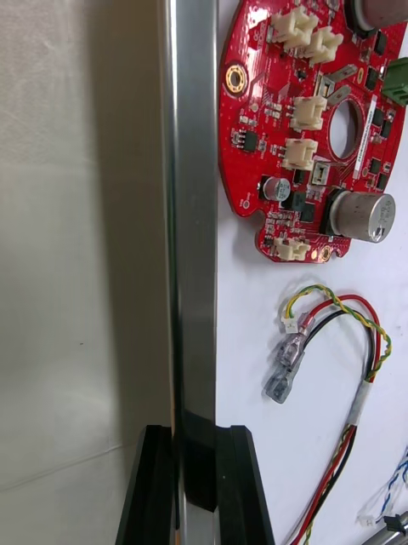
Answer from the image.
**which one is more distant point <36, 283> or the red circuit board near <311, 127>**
red circuit board near <311, 127>

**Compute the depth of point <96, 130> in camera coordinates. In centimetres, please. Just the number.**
9.3

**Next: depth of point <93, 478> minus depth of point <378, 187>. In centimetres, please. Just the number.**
-4.1

